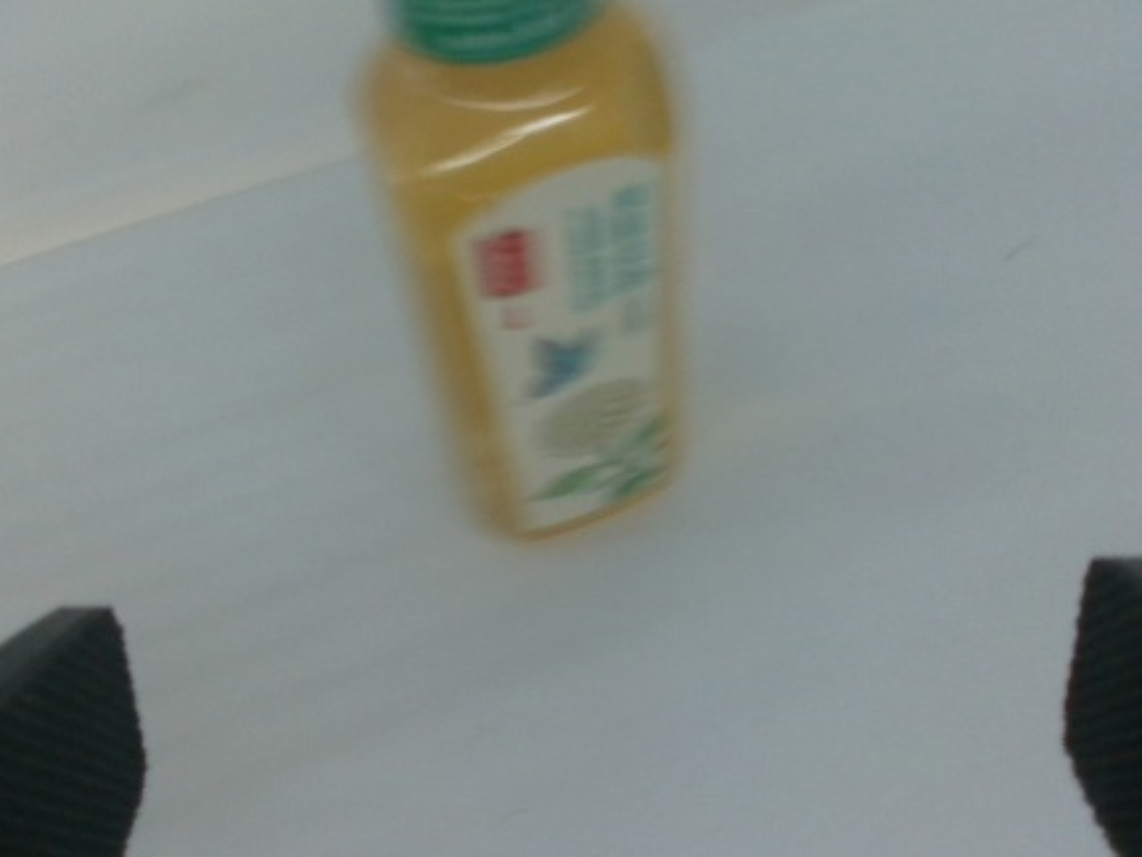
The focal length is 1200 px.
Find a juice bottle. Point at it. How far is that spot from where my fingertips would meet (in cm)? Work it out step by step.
Where the fingertips would meet: at (589, 694), depth: about 11.9 cm
Juice bottle: at (522, 249), depth: about 23.6 cm
Ahead = object depth - fingertip depth = 23.6 - 11.9 = 11.7 cm
Right of the fingertips: about -0.9 cm
Down from the fingertips: about -5.7 cm
Distance = sqrt(ahead^2 + right^2 + down^2) = sqrt(11.7^2 + (-0.9)^2 + (-5.7)^2) = 13.0 cm
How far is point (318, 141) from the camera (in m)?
0.462
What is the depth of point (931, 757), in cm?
28.6
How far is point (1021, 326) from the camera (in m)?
0.361
